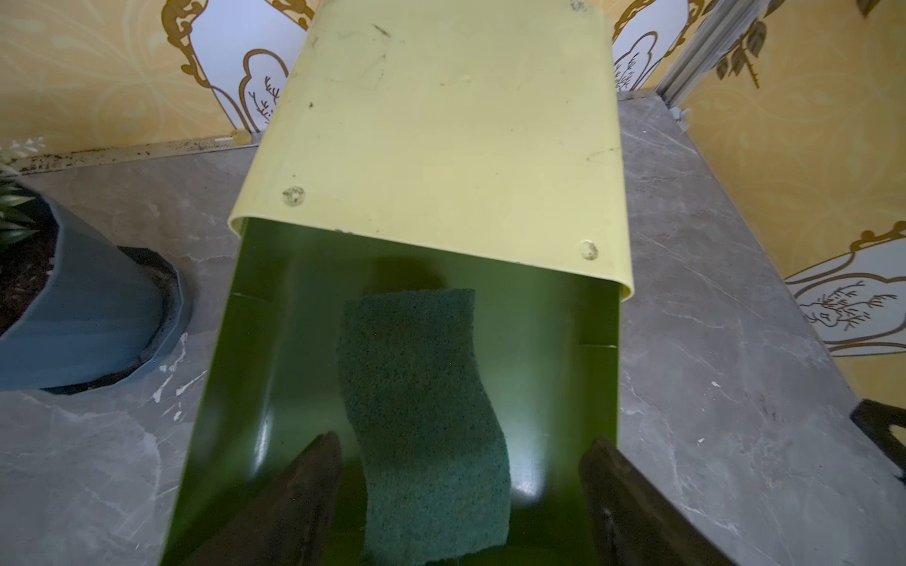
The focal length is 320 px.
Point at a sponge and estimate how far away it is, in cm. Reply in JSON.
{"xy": [420, 411], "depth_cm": 14.7}
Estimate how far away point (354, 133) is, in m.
0.153
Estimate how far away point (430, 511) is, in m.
0.139
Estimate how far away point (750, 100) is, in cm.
49.3
